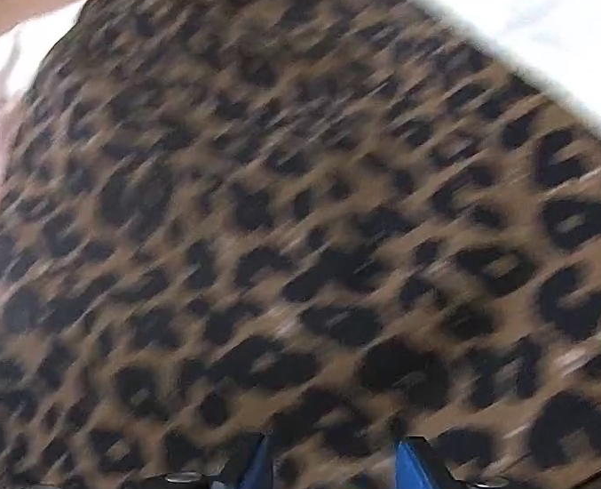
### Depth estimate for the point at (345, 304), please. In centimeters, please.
21.9 cm

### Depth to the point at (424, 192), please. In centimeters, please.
24.0 cm

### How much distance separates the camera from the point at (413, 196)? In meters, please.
0.241 m

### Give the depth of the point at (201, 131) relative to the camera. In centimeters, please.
29.6 cm

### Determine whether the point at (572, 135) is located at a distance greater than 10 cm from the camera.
yes

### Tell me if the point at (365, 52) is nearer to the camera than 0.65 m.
yes

